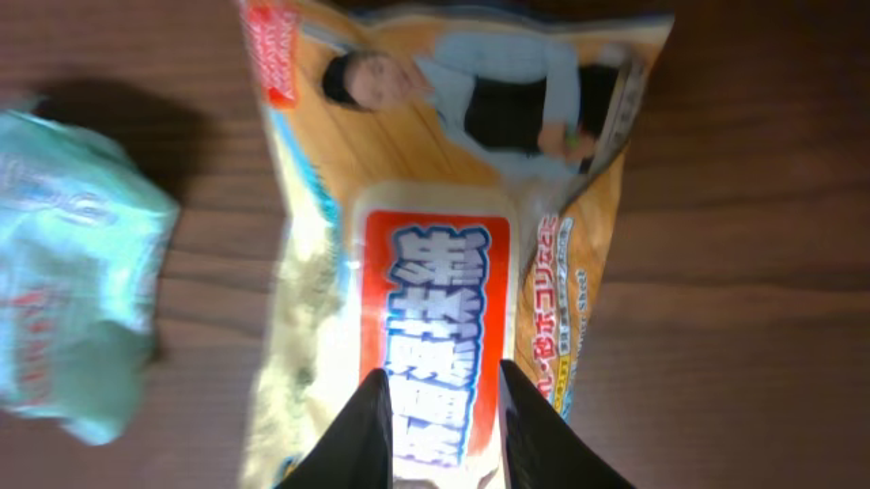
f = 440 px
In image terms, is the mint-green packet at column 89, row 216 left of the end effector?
Yes

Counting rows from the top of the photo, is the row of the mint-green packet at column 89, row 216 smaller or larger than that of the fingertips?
Smaller

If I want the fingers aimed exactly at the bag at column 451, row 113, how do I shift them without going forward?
Right by 0.2 in; up by 2.2 in

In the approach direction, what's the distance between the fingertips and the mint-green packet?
2.4 in

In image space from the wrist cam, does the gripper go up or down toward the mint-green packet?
Up

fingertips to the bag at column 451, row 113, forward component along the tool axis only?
1.6 in

